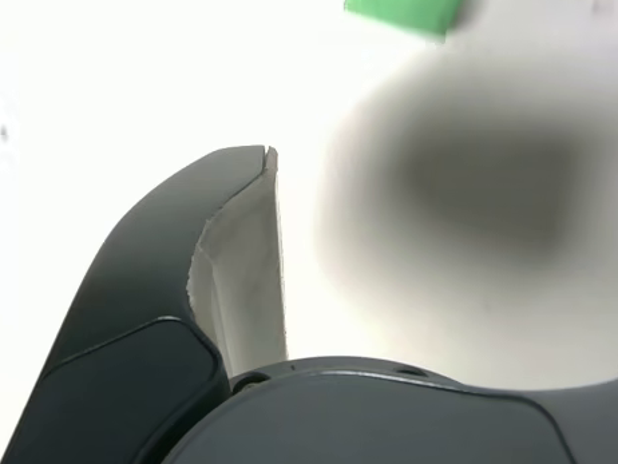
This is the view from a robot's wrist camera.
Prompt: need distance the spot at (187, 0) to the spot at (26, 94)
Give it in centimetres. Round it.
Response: Best guess: 11 centimetres.

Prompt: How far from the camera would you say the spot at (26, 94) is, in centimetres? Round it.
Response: Its depth is about 27 centimetres.

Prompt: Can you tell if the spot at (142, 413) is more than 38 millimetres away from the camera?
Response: yes

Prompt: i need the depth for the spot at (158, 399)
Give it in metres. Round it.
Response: Approximately 0.06 metres.

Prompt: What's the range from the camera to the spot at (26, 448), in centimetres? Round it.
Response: I'd estimate 6 centimetres.

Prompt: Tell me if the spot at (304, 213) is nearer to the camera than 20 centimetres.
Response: no

